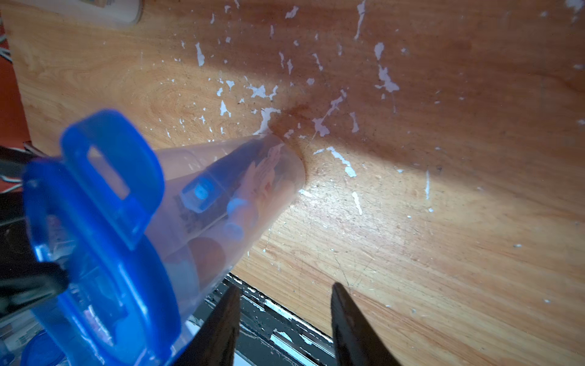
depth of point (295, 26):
16 centimeters
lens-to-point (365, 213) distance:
17 centimeters
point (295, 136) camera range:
18 centimeters
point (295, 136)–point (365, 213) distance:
9 centimeters
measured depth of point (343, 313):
8 centimeters
